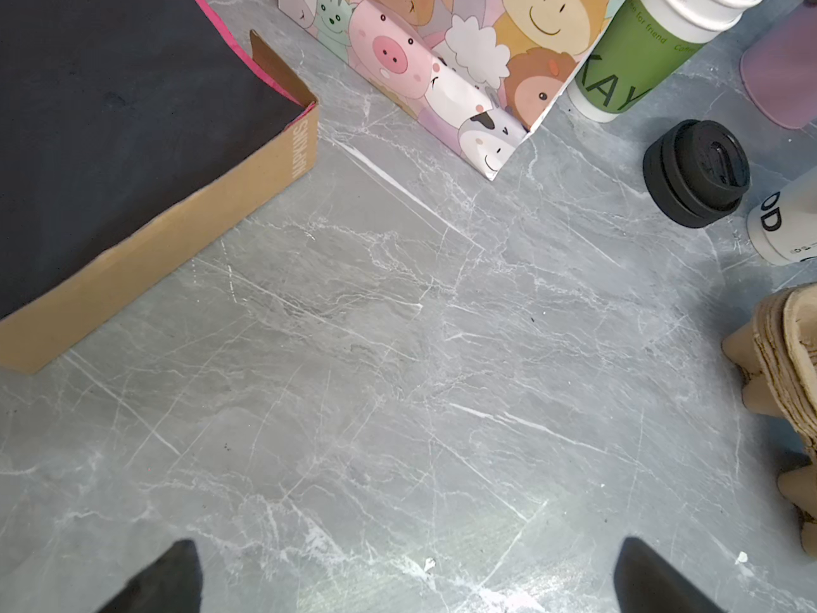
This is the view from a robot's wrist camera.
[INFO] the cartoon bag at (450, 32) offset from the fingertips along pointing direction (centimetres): 24.9
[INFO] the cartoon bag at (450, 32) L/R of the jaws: right
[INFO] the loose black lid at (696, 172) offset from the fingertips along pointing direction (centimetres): 31.3
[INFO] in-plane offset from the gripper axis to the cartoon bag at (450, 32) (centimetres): 2.4 right and 11.8 up
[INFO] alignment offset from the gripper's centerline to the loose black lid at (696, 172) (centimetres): 24.2 right and 3.0 up
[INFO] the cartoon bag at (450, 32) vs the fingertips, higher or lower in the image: higher
